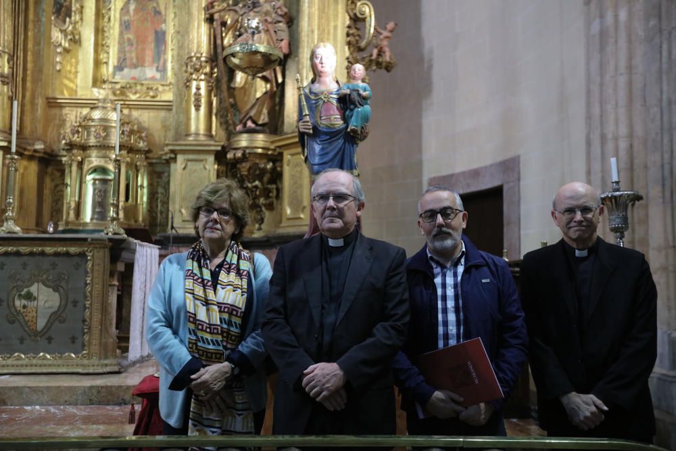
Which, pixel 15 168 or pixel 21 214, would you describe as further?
pixel 21 214

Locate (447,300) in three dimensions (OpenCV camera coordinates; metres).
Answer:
(0.40, 0.27, 2.51)

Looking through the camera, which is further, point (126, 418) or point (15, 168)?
point (15, 168)

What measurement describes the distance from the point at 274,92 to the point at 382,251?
6.52m

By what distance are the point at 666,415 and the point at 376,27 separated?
5766 mm

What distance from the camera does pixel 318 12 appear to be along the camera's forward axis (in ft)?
27.2

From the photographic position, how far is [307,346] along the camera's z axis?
2322mm

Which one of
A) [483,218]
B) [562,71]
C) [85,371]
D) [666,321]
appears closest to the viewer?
[666,321]

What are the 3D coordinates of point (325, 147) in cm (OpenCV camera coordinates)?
(-11, -68, 596)

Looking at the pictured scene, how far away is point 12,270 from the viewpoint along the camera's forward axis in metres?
5.58

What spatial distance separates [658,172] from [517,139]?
299cm

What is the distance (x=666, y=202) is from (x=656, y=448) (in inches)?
132

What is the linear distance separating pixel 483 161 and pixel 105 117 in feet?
15.5

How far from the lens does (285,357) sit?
7.43ft

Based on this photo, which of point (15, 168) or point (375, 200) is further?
point (375, 200)

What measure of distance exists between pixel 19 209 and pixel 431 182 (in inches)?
206

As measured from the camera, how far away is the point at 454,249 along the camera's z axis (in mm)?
2539

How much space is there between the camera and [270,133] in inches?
341

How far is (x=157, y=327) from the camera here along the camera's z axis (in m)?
2.53

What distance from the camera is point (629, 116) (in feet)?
16.7

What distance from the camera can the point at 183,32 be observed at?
29.5ft

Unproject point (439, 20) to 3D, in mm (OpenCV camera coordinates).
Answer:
(1315, -2648, 8875)

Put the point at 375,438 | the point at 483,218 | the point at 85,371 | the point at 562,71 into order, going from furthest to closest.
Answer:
the point at 483,218
the point at 562,71
the point at 85,371
the point at 375,438
